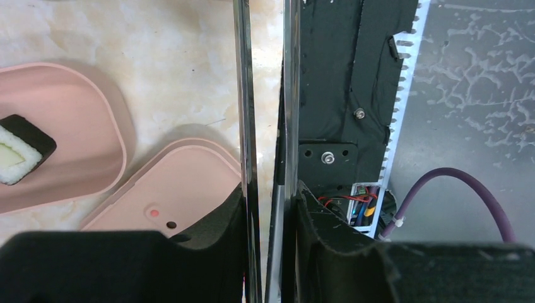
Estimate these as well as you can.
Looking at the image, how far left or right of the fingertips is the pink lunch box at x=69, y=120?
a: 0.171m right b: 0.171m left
b
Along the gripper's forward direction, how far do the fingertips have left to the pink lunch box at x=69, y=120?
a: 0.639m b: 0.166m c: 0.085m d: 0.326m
c
